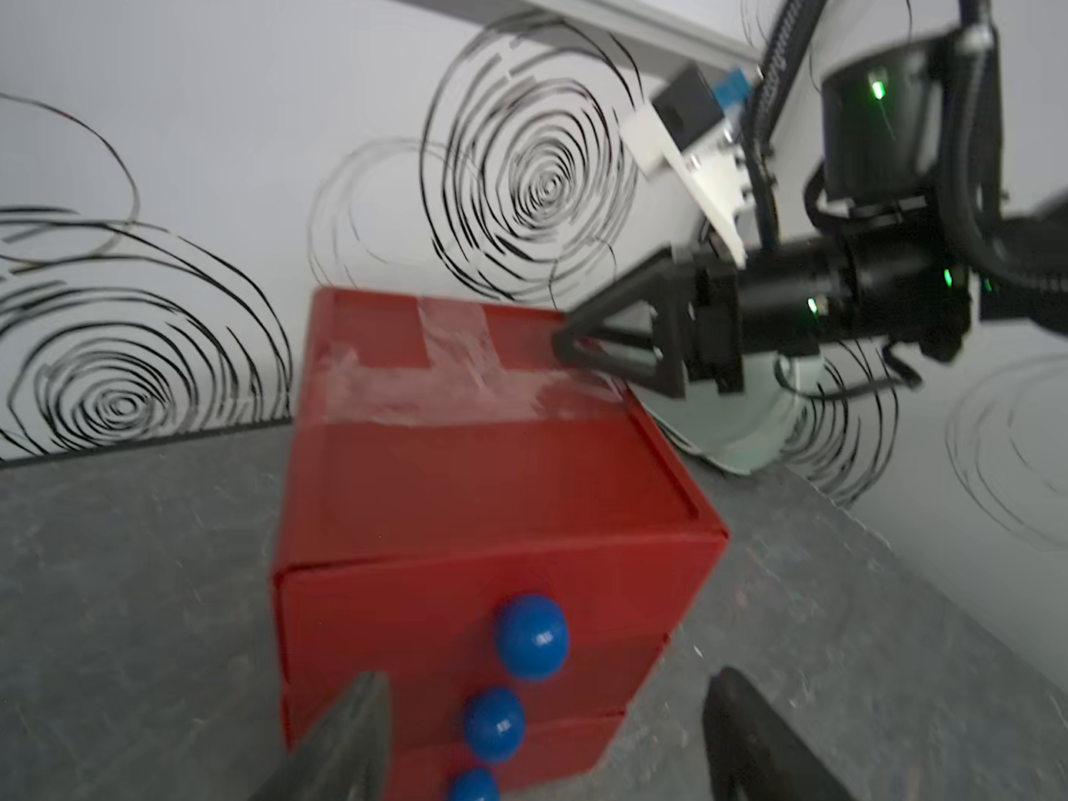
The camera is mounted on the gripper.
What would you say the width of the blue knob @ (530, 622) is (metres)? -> approx. 0.029 m
